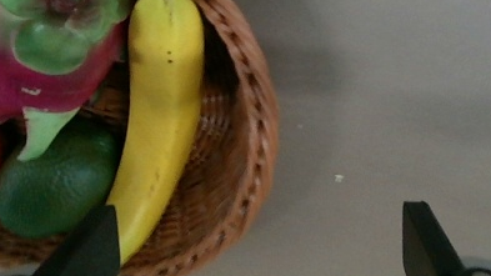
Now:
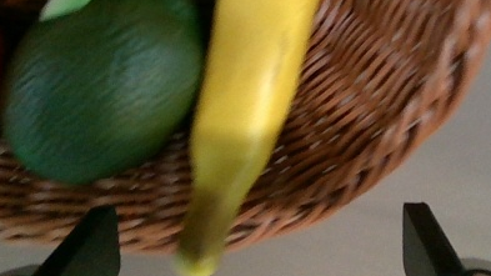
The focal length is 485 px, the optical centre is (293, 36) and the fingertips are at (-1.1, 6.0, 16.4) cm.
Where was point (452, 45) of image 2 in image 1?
[241, 195]
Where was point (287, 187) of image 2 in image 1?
[151, 258]
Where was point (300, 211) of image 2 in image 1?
[158, 273]
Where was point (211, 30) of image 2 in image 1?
[120, 160]
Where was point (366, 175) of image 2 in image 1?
[196, 259]
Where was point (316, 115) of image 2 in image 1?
[184, 213]
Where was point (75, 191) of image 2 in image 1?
[31, 241]
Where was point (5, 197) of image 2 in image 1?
out of view
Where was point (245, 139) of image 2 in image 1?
[129, 227]
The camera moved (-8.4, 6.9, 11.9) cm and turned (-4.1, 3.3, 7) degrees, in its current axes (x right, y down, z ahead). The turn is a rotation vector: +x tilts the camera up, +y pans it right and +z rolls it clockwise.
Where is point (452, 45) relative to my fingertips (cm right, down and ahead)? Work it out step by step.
Same point in image 1: (241, 195)
Lens distortion: small
Without the rotation = (241, 195) rotated by (4.1, -3.3, -7) degrees = (231, 165)
Shift in x = 231 - 452 = -221 px
Pixels from centre = 231 - 293 = -62 px
Depth = (focal length * move right - pixels from centre * move ahead) / shift = (485 * (-8.4) - (-62) * 11.9) / (-221) = (-4074 - (-737.8)) / (-221) = -3336.2 / (-221) = 15.1 cm
Right of the camera = (x - centre x) * depth / focal length = (452 - 293) * 15.1 / 485 = 5.0 cm
Down from the camera = (y - centre y) * depth / focal length = (45 - 36) * 15.1 / 485 = 0.3 cm
From the fingertips = (right, down, depth) - fingertips = (5.0, 0.3, 15.1) - (-1.1, 6.0, 16.4) = (6.1, -5.7, -1.3) cm
Between the fingers? no
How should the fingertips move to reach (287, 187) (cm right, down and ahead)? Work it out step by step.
Same point in image 1: (151, 258)
Lens distortion: small
Without the rotation = (151, 258) rotated by (4.1, -3.3, -7) degrees = (151, 238)
Shift in x = 151 - 287 = -136 px
Pixels from centre = 151 - 293 = -142 px
Depth = (focal length * move right - pixels from centre * move ahead) / shift = (485 * (-8.4) - (-142) * 11.9) / (-136) = (-4074 - (-1689.8)) / (-136) = -2384.2 / (-136) = 17.5 cm
Right of the camera = (x - centre x) * depth / focal length = (287 - 293) * 17.5 / 485 = -0.2 cm
Down from the camera = (y - centre y) * depth / focal length = (187 - 36) * 17.5 / 485 = 5.4 cm
From the fingertips = (right, down, depth) - fingertips = (-0.2, 5.4, 17.5) - (-1.1, 6.0, 16.4) = (0.9, -0.6, 1.1) cm
Between the fingers? maybe
